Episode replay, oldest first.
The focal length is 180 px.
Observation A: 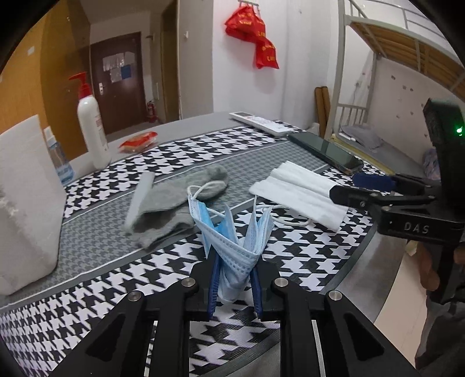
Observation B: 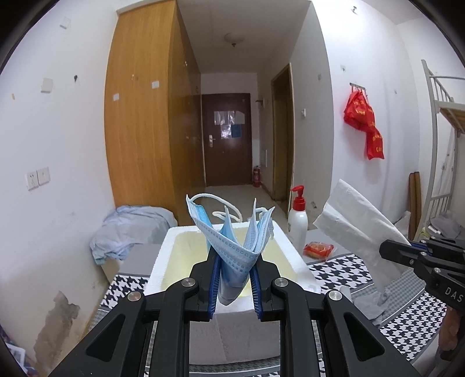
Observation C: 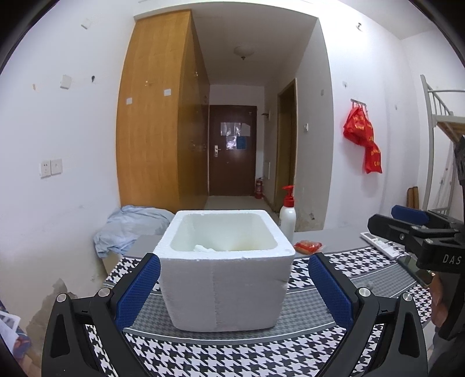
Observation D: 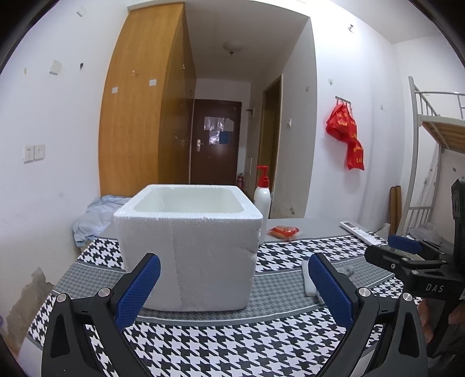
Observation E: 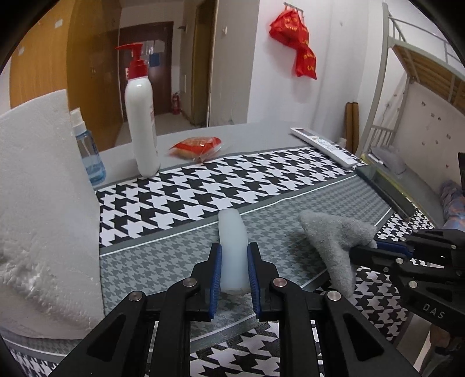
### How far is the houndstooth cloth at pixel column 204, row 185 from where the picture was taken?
The photo places the houndstooth cloth at pixel column 204, row 185 at a depth of 24.1 cm.

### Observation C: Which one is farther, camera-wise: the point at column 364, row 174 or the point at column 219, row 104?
From the camera's viewpoint, the farther of the point at column 364, row 174 and the point at column 219, row 104 is the point at column 219, row 104.

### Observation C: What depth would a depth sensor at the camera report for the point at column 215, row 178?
The estimated depth of the point at column 215, row 178 from the camera is 392.8 cm.

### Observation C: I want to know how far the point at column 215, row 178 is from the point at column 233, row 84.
The real-world distance between the point at column 215, row 178 and the point at column 233, row 84 is approximately 220.3 cm.

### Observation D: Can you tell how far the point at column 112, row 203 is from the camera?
From where the picture was taken, the point at column 112, row 203 is about 122.5 cm away.

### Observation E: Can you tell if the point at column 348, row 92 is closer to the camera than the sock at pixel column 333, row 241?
no

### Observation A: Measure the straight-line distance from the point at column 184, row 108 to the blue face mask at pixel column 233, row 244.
The distance separating the point at column 184, row 108 and the blue face mask at pixel column 233, row 244 is roughly 200.9 cm.

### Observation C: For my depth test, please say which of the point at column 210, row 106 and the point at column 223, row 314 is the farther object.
Of the pair the point at column 210, row 106 and the point at column 223, row 314, the one farther out is the point at column 210, row 106.

